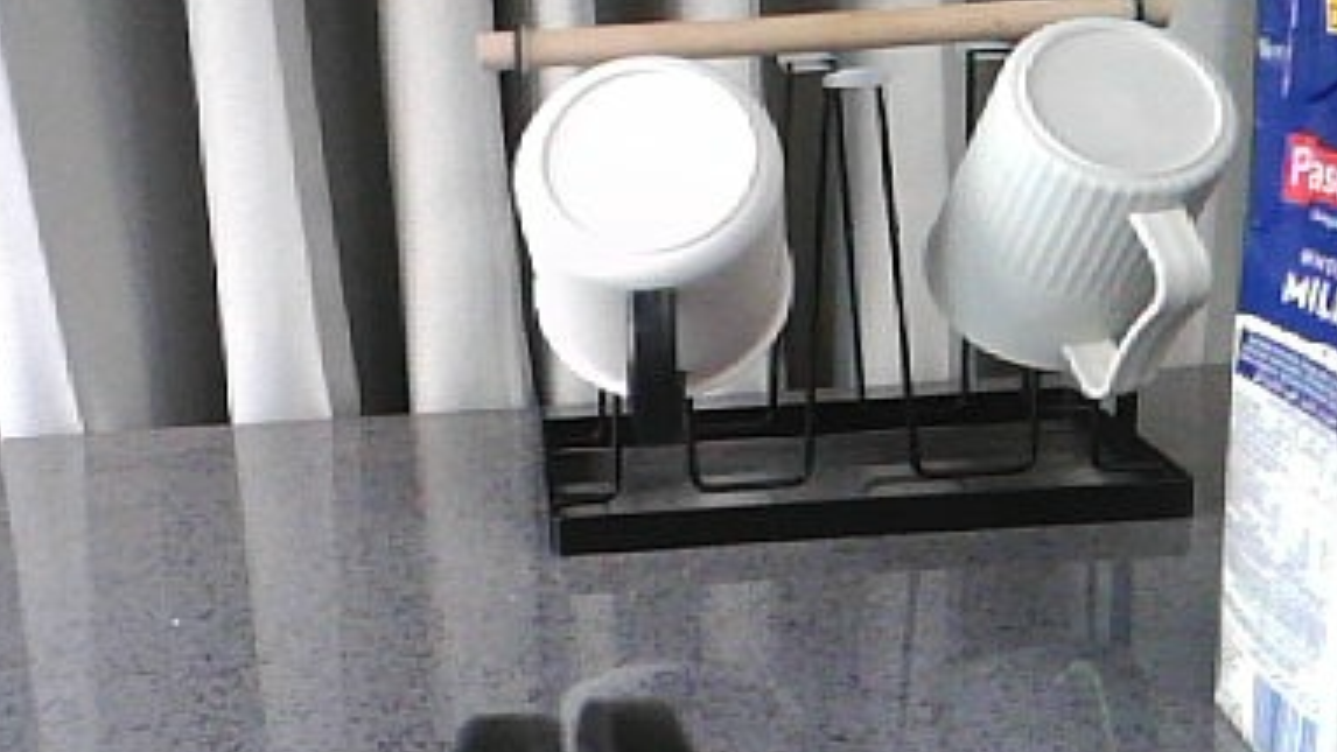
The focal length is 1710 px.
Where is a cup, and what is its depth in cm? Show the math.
Location: (1069, 264)
Endpoints: (1025, 365), (1165, 37)
Apparent size = sqrt((1165 - 1025)^2 + (365 - 37)^2) = 357 px
True size: about 11.7 cm
Distance from the camera = focal length * true size / apparent size = 1710 * 11.7 / 357 = 56.0 cm
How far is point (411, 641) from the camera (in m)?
0.532
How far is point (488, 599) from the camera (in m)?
0.562
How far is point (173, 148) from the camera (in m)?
0.789
